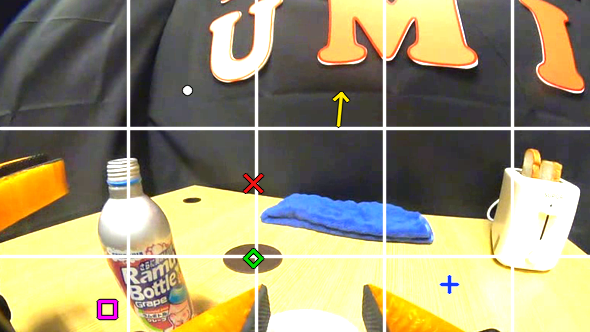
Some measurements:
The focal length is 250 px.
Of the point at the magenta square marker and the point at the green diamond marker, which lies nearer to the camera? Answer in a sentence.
Between the point at the green diamond marker and the point at the magenta square marker, the nearer to the camera turns out to be the point at the magenta square marker.
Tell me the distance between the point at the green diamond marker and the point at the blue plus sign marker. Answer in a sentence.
The distance from the point at the green diamond marker to the point at the blue plus sign marker is 10.8 inches.
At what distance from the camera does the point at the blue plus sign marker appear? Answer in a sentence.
The point at the blue plus sign marker appears at a camera distance of 9.5 inches.
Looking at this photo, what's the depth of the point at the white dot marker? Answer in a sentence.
The estimated depth of the point at the white dot marker from the camera is 27.5 inches.
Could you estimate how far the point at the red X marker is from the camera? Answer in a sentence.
Seen from the camera, the point at the red X marker lies at a depth of 26.9 inches.
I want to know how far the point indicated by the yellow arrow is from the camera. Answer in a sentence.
From the viewpoint of this photo, the point indicated by the yellow arrow is 20.3 inches away.
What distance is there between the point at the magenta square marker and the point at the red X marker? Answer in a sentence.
In the real scene, the point at the magenta square marker and the point at the red X marker are separated by 20.8 inches, point to point.
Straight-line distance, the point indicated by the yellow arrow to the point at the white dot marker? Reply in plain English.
Straight-line distance, the point indicated by the yellow arrow to the point at the white dot marker: 18.5 inches.
